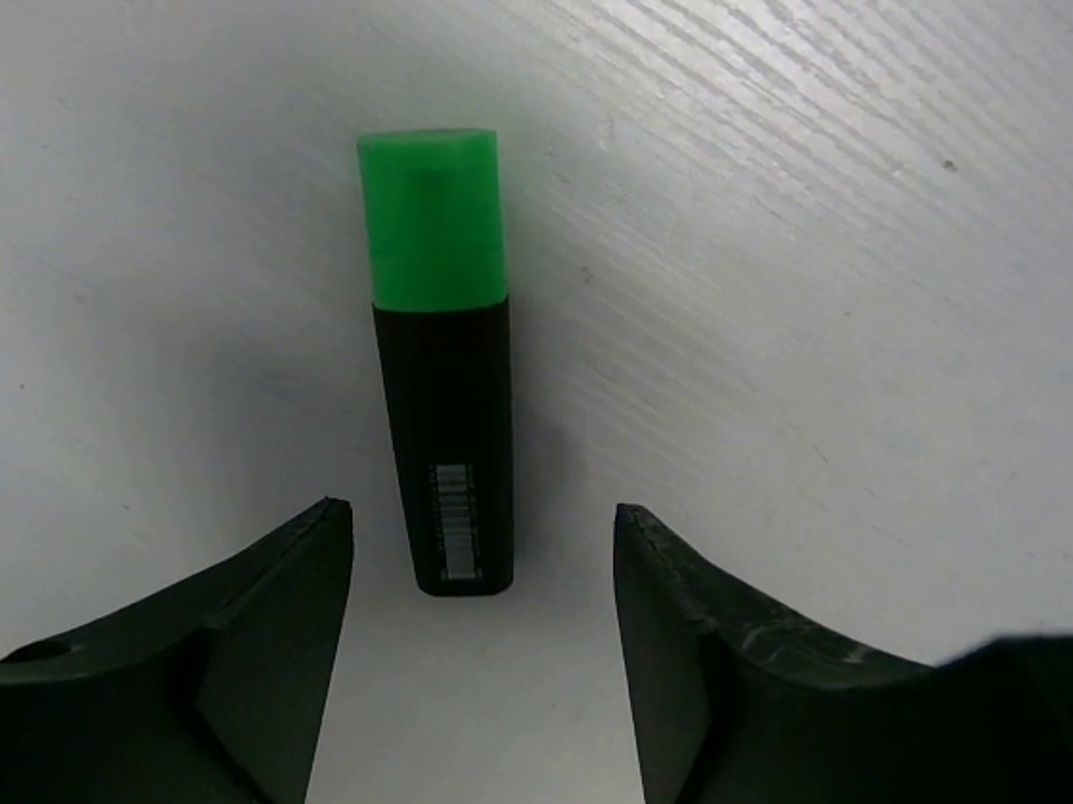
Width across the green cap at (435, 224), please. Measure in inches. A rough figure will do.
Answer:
Just about 1 in.
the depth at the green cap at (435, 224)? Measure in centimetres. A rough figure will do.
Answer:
Close to 14 cm.
